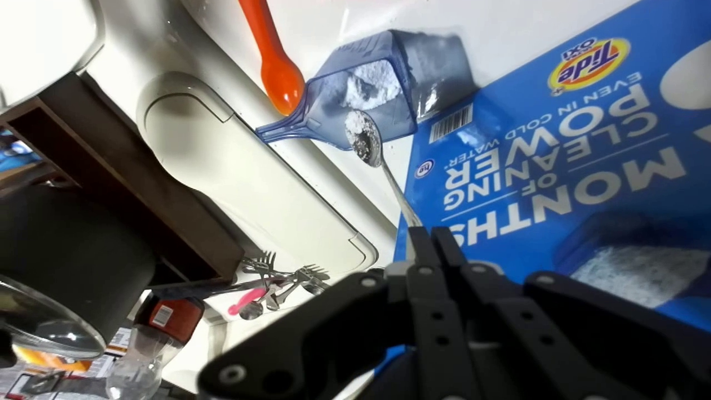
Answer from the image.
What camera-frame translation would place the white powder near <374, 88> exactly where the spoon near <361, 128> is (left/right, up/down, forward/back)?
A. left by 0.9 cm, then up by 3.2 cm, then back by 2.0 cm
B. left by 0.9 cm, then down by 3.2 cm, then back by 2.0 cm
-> B. left by 0.9 cm, then down by 3.2 cm, then back by 2.0 cm
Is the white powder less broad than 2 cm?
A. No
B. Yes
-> A. No
